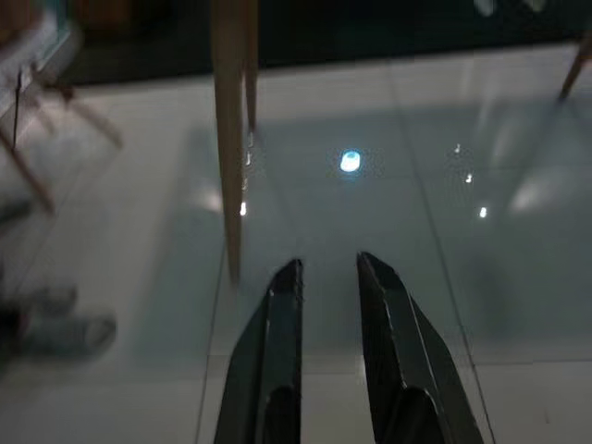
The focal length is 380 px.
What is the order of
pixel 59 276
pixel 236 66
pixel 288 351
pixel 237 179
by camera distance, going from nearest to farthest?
pixel 288 351
pixel 236 66
pixel 237 179
pixel 59 276

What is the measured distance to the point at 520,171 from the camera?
1.048 m

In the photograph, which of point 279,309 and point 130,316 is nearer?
point 279,309

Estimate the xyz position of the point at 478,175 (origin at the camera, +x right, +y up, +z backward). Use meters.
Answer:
(0.505, 0.125, -1.056)

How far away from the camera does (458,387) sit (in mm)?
68

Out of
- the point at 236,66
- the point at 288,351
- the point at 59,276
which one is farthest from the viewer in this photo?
the point at 59,276

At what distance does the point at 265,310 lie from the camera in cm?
8.1

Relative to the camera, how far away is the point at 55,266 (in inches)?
39.84

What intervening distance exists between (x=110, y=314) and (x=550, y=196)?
1.145 meters

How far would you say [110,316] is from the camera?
897 millimetres

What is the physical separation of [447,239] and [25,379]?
1.032m

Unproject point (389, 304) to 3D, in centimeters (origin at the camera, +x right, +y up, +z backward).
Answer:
(2.0, -1.8, -8.1)

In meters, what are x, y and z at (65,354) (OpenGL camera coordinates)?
(-0.538, -0.311, -0.865)

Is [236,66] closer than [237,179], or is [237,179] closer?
[236,66]

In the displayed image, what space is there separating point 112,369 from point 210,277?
288 millimetres

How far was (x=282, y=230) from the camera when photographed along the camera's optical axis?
39.18 inches

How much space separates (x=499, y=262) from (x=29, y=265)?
121.6 centimetres

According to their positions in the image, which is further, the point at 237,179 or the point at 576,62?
the point at 576,62

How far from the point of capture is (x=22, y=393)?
2.731ft

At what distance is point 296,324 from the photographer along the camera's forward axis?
0.076 meters

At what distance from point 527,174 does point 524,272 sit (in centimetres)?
32.5

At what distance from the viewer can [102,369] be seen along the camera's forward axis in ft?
2.737

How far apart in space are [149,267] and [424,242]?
0.696 metres
